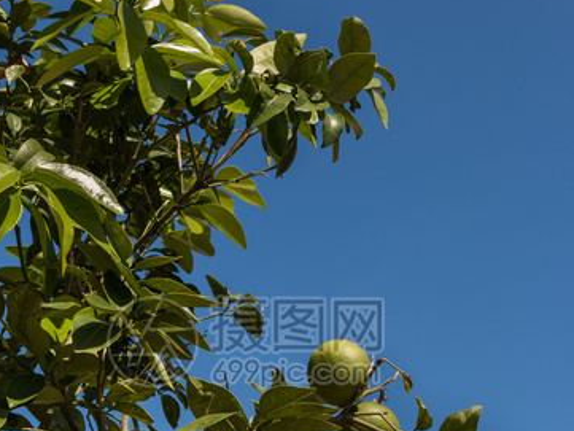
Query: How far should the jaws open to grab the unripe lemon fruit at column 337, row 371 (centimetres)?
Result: 6.5 cm
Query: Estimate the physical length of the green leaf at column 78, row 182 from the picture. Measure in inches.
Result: I'd guess 3.4 in.
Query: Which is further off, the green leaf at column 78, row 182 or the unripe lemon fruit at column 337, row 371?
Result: I'd go with the unripe lemon fruit.
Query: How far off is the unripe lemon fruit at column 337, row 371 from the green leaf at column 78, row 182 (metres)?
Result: approx 0.407 m
